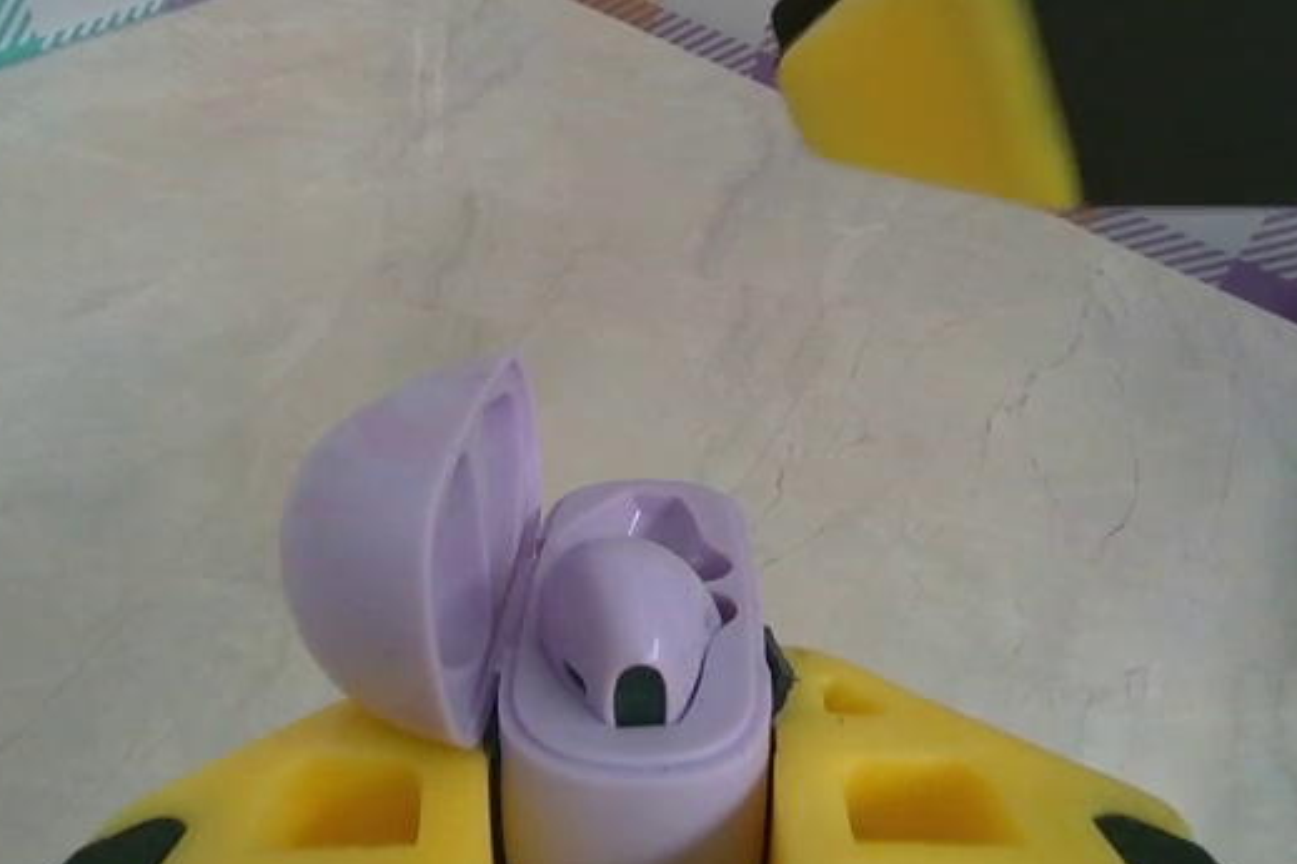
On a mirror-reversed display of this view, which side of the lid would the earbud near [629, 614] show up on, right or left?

Left

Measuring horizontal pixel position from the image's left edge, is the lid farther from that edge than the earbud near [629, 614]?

No

